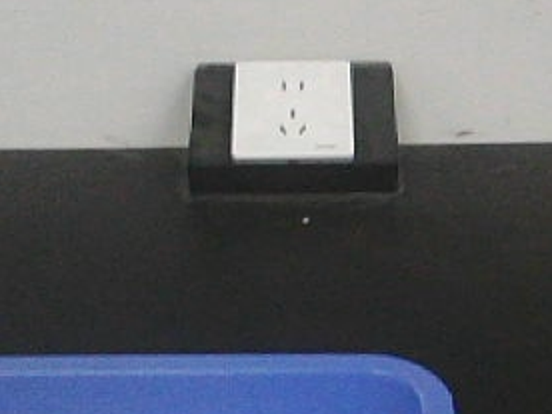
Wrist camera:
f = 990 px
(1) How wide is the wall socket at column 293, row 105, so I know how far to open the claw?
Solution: Roughly 85 mm.
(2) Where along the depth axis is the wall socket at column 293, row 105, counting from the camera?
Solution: Roughly 706 mm.
